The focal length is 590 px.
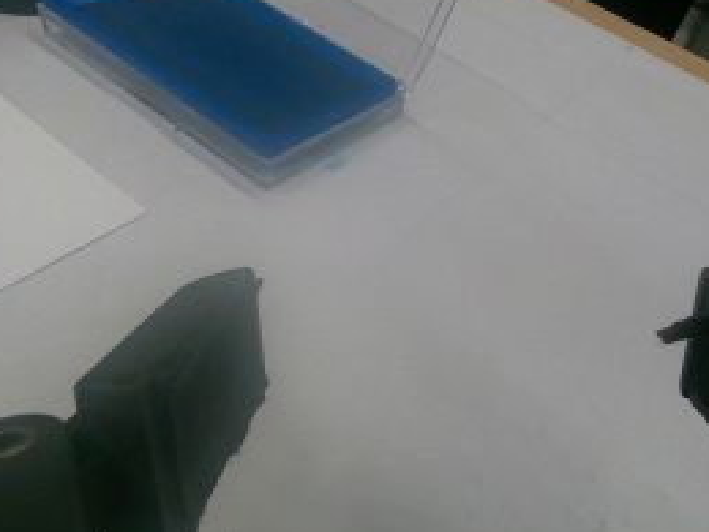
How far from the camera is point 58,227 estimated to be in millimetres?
206

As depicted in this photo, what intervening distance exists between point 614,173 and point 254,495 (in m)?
0.227

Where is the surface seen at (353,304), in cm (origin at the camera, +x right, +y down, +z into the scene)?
(0.0, 1.3, 20.1)

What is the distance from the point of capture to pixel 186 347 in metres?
0.074

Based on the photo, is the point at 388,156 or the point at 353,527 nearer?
the point at 353,527

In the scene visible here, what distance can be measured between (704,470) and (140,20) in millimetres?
285

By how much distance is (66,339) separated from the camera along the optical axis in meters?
0.177

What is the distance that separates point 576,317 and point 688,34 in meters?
1.602

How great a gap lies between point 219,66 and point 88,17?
60 mm

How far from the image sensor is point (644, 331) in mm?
211

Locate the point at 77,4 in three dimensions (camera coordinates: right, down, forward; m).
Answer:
(-0.118, -0.113, 0.274)

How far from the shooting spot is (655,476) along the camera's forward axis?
0.558ft

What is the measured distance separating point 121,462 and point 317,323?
12.6 cm

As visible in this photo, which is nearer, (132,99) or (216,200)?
(216,200)

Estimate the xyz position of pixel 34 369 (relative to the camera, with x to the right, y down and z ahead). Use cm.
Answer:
(-8.5, 2.8, 17.0)

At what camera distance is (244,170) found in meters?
0.236

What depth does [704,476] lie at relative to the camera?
172mm

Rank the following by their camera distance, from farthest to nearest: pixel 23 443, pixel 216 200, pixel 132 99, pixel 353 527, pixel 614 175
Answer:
1. pixel 614 175
2. pixel 132 99
3. pixel 216 200
4. pixel 353 527
5. pixel 23 443

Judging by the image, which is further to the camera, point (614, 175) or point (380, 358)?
point (614, 175)

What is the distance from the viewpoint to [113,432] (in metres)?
0.067

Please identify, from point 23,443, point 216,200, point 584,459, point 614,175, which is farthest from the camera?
point 614,175

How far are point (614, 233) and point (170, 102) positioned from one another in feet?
0.633

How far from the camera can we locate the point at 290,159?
0.770 feet
